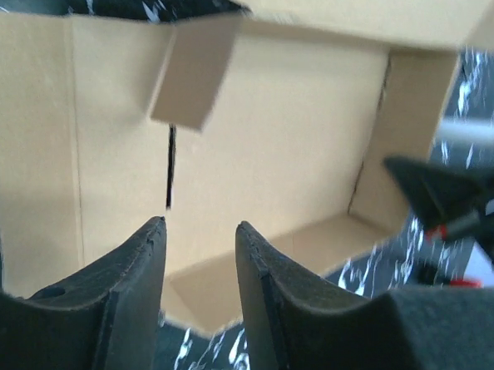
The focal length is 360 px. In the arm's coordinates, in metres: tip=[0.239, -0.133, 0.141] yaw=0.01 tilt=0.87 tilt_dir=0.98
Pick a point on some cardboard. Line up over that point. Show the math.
Cardboard: at (295, 100)
Going straight down, the gripper lands at: (110, 185)
Gap right in the image ≈ 0.165 m
Gap up in the image ≈ 0.058 m
Image right, in the arm's axes = (cos(yaw), sin(yaw)) = (cos(0.01), sin(0.01)) = (1.000, 0.010)
Image up, in the arm's axes = (-sin(yaw), cos(yaw)) = (-0.010, 1.000)
Move = gap right × image right + gap up × image up = 0.165 × (1.000, 0.010) + 0.058 × (-0.010, 1.000) = (0.164, 0.060) m
New position = tip + move = (0.239, -0.133) + (0.164, 0.060) = (0.403, -0.073) m
Distance to move = √(0.164² + 0.060²) = 0.175 m
Lined up already (within 0.02 m)? 0.175 ≥ 0.02, so no
